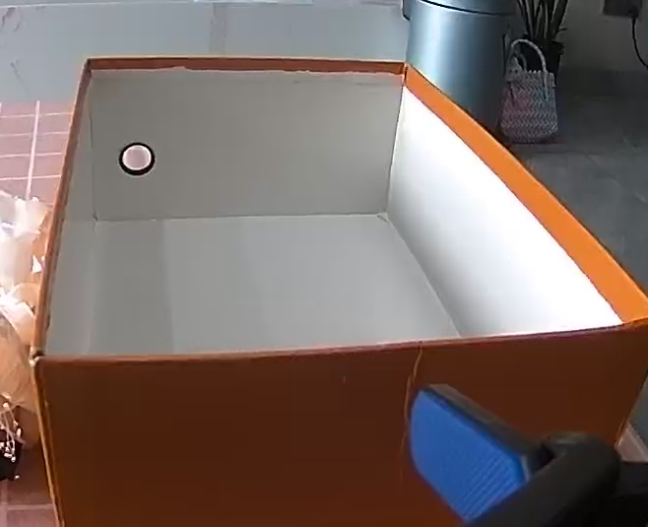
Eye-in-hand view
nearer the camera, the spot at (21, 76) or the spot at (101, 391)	The spot at (101, 391)
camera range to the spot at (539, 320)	33.8 centimeters
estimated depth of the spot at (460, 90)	164.6 centimeters
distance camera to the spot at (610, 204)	160.5 centimeters
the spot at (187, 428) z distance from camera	21.6 centimeters
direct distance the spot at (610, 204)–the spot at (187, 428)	156.6 centimeters
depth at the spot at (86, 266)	43.2 centimeters
